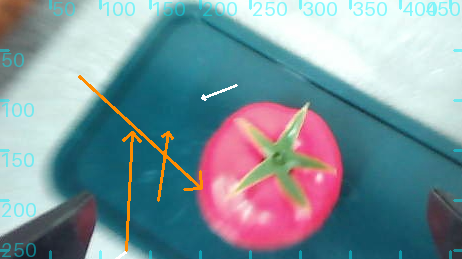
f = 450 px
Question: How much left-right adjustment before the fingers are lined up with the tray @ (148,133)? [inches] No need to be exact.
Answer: left: 3

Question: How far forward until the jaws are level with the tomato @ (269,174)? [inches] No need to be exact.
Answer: 4

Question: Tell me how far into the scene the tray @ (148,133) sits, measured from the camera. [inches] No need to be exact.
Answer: 12

